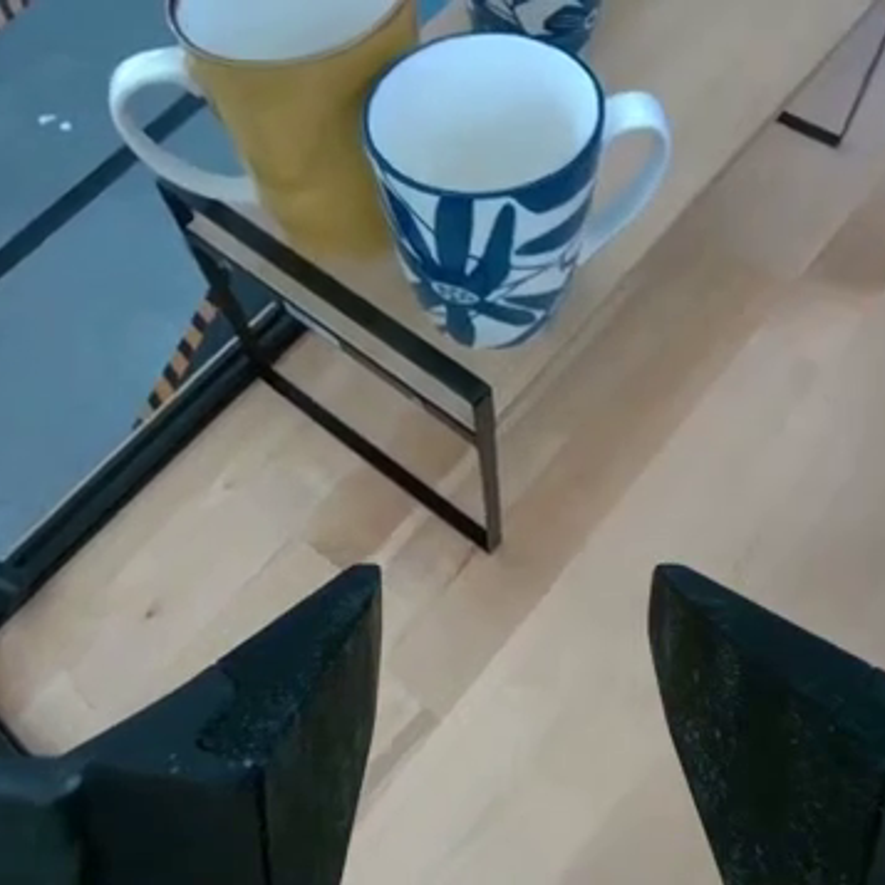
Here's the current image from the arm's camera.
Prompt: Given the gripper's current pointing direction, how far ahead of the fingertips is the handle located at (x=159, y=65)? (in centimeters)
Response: The handle located at (x=159, y=65) is 25.4cm ahead.

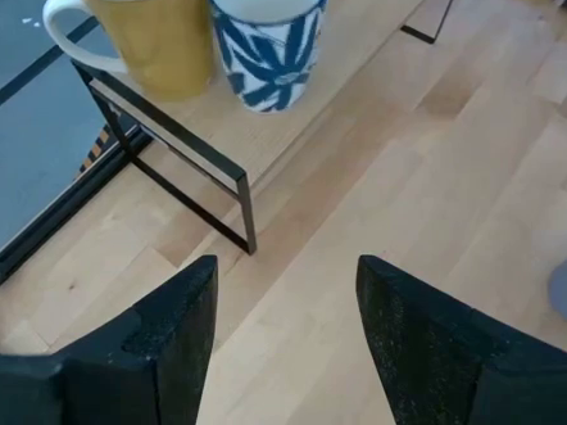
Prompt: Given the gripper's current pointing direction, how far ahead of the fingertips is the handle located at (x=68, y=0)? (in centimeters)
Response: The handle located at (x=68, y=0) is 24.2cm ahead.

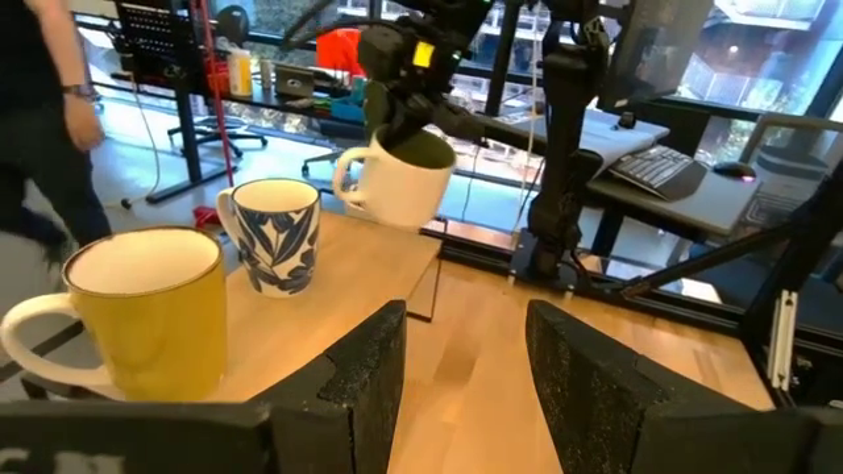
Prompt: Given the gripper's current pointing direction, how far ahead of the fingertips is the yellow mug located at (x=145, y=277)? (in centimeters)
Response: The yellow mug located at (x=145, y=277) is 17.7cm ahead.

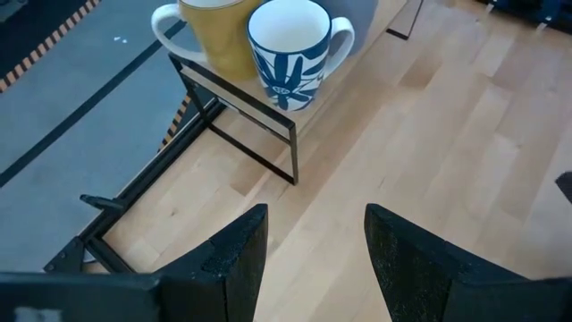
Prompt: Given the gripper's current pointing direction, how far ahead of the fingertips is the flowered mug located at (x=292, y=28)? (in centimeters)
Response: The flowered mug located at (x=292, y=28) is 21.7cm ahead.

